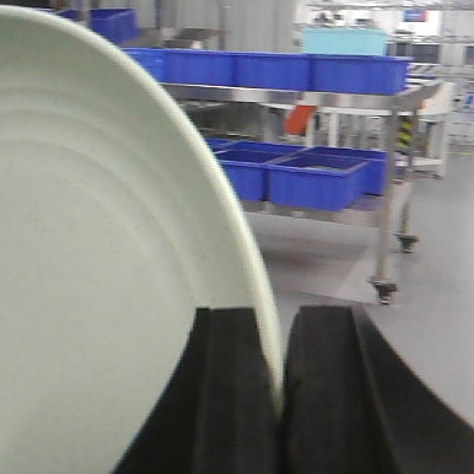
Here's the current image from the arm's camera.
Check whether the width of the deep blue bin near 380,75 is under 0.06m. no
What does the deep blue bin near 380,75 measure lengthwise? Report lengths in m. 0.38m
